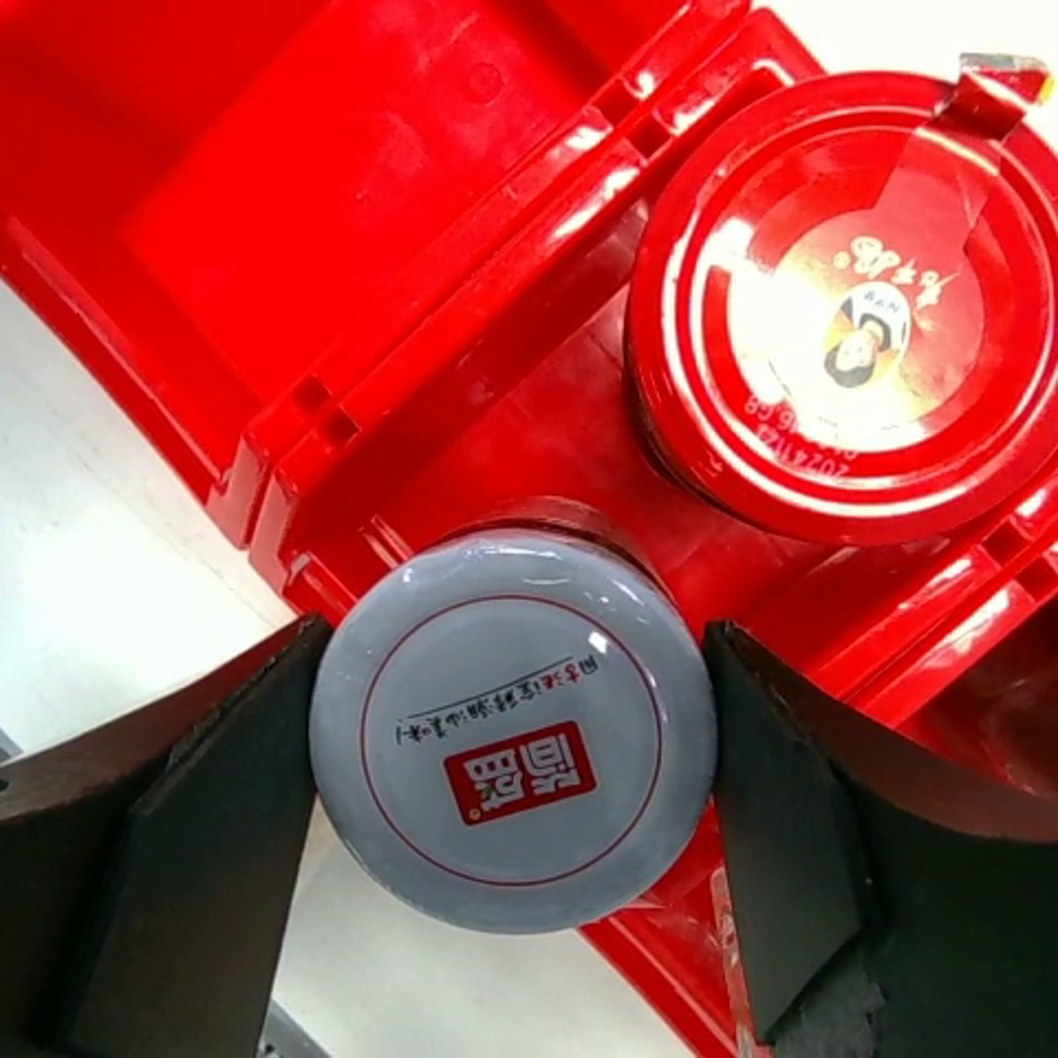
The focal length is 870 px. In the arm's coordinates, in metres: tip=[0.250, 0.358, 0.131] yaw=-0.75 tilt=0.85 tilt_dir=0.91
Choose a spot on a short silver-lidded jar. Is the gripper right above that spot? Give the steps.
Short silver-lidded jar: pixel (512, 761)
Where the gripper would land: (519, 638)
Gap right in the image: about 0.003 m
Gap up in the image: about -0.012 m
Image right, in the arm's axes = (cos(yaw), sin(yaw)) = (cos(-0.75), sin(-0.75)) = (0.732, -0.682)
Image up, in the arm's axes = (-sin(yaw), cos(yaw)) = (0.682, 0.732)
Move = gap right * image right + gap up * image up = 0.003 * (0.732, -0.682) + (-0.012) * (0.682, 0.732) = (-0.006, -0.011) m
Goal = tip + move = (0.250, 0.358) + (-0.006, -0.011) = (0.244, 0.347) m
Distance to move = sqrt((-0.006)^2 + (-0.011)^2) = 0.013 m
Lined up (within 0.02 m)? 0.013 < 0.02, so yes
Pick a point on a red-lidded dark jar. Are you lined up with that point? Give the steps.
Red-lidded dark jar: pixel (865, 309)
Where the gripper would land: (519, 638)
Gap right in the image: about 0.051 m
Gap up in the image: about 0.050 m
Image right, in the arm's axes = (cos(yaw), sin(yaw)) = (cos(-0.75), sin(-0.75)) = (0.732, -0.682)
Image up, in the arm's axes = (-sin(yaw), cos(yaw)) = (0.682, 0.732)
Move = gap right * image right + gap up * image up = 0.051 * (0.732, -0.682) + 0.050 * (0.682, 0.732) = (0.071, 0.002) m
Goal = tip + move = (0.250, 0.358) + (0.071, 0.002) = (0.321, 0.360) m
Distance to move = sqrt(0.071^2 + 0.002^2) = 0.071 m
Lined up (within 0.02 m)? 0.071 >= 0.02, so no
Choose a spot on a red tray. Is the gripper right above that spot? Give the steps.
Red tray: pixel (137, 199)
Where the gripper would land: (519, 638)
Gap right in the image: about -0.131 m
Gap up in the image: about 0.114 m
Image right, in the arm's axes = (cos(yaw), sin(yaw)) = (cos(-0.75), sin(-0.75)) = (0.732, -0.682)
Image up, in the arm's axes = (-sin(yaw), cos(yaw)) = (0.682, 0.732)
Move = gap right * image right + gap up * image up = -0.131 * (0.732, -0.682) + 0.114 * (0.682, 0.732) = (-0.018, 0.173) m
Goal = tip + move = (0.250, 0.358) + (-0.018, 0.173) = (0.232, 0.531) m
Distance to move = sqrt((-0.018)^2 + 0.173^2) = 0.174 m
Lined up (within 0.02 m)? 0.174 >= 0.02, so no
